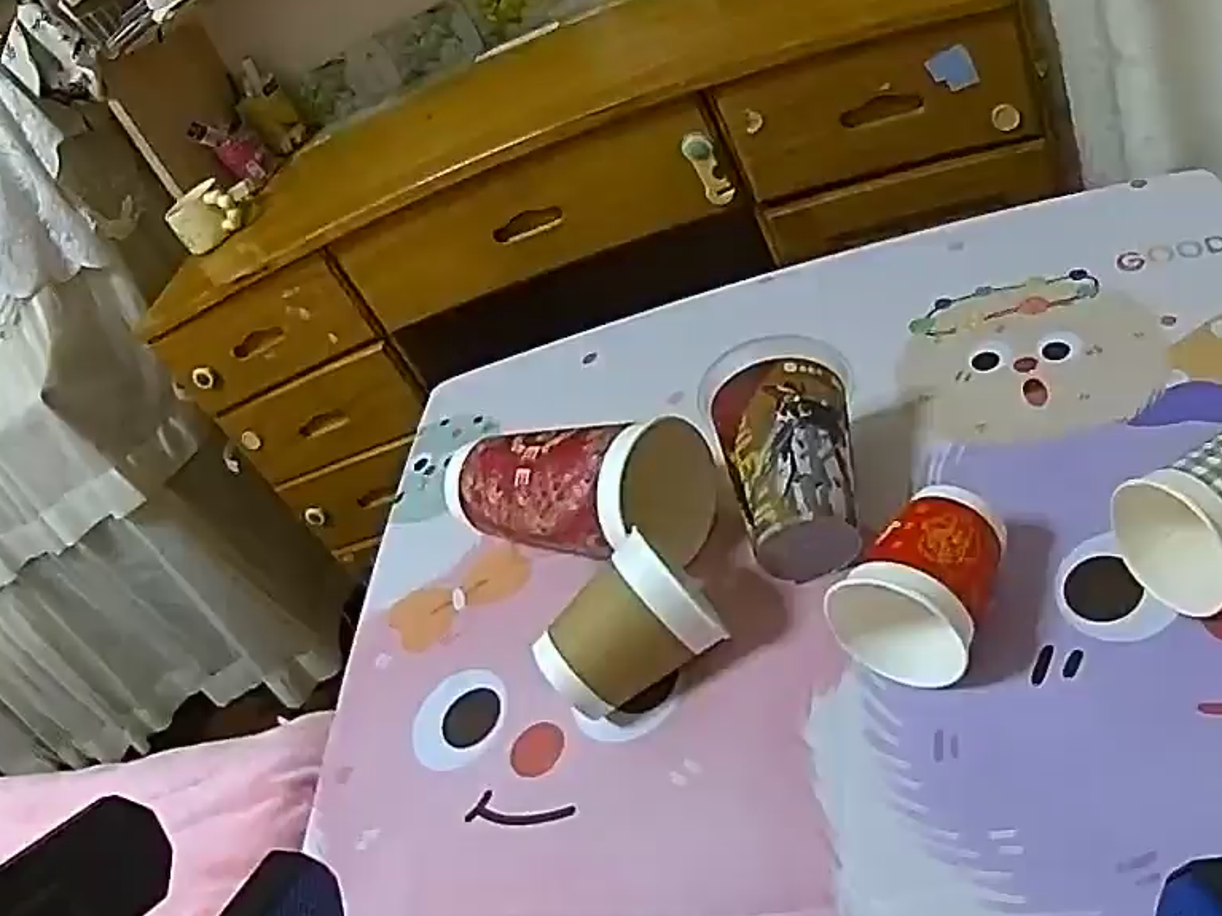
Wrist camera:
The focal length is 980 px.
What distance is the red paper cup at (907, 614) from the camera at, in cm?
46.2
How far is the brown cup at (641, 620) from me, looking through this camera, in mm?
499
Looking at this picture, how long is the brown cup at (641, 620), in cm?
9.1
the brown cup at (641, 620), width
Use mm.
63
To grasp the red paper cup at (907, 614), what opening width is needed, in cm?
6.4
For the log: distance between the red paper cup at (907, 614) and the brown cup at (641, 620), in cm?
13.5
